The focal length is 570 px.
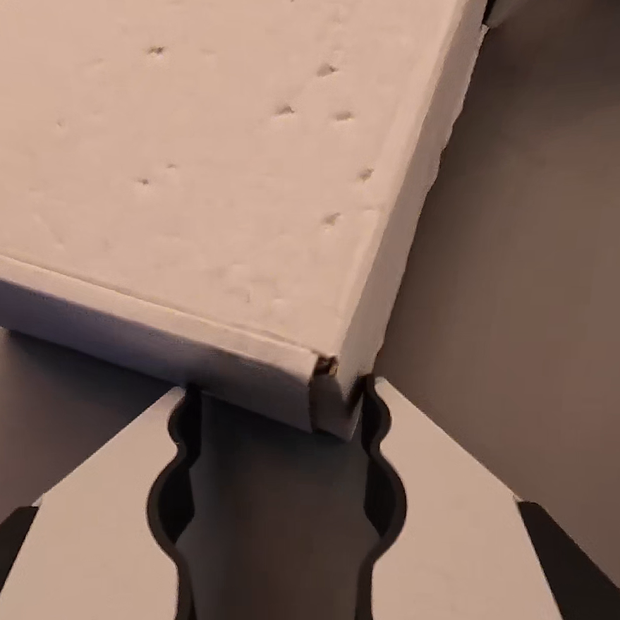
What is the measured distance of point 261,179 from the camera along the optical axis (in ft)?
0.415

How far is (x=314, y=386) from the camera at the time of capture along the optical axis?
0.117 m

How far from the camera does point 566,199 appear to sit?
0.186 meters

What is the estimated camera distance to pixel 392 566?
7.6 centimetres

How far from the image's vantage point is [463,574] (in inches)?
2.94

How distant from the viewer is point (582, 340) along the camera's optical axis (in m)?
0.168

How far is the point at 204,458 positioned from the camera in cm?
15.7

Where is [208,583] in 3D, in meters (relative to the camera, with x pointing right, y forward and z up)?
(-0.028, 0.142, -0.076)

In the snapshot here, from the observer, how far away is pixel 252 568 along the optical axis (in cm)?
14.4

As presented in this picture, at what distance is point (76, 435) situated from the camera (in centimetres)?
16.1
